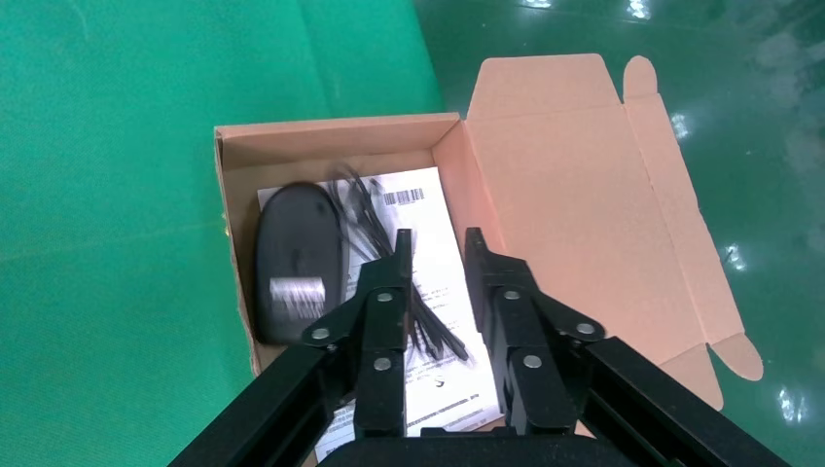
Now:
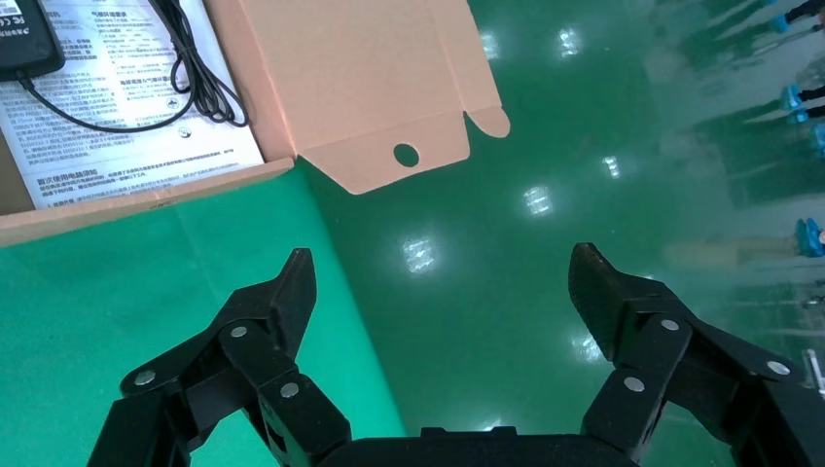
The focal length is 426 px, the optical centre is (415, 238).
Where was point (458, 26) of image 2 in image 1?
[695, 248]
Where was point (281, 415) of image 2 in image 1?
on the gripper
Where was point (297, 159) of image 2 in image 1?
hidden
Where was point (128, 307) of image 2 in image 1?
out of view
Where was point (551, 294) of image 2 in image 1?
out of view
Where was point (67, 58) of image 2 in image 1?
hidden
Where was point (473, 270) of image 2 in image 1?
out of view
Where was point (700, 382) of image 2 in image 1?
on the gripper
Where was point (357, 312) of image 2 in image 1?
out of view
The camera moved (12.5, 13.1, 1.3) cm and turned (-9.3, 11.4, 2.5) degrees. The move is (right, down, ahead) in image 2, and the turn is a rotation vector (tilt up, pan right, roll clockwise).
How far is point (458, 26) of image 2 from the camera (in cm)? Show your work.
Same point in image 1: (695, 248)
Lens distortion: small
Without the rotation = (695, 248) rotated by (9.3, -11.4, -2.5) degrees = (587, 171)
Parallax in y = 171 - 26 = 145 px
Pixels from centre = 171 - 238 = -67 px
Depth = (focal length · move down - pixels from centre · move ahead) / parallax = (426 · 13.1 - (-67) · 1.3) / 145 = (5580.6 - (-87.1)) / 145 = 5667.7 / 145 = 39.1 cm
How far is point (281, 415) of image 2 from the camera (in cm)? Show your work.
Same point in image 1: it moves with the camera, so can't triangulate
Estimated depth ≈ 7.8 cm
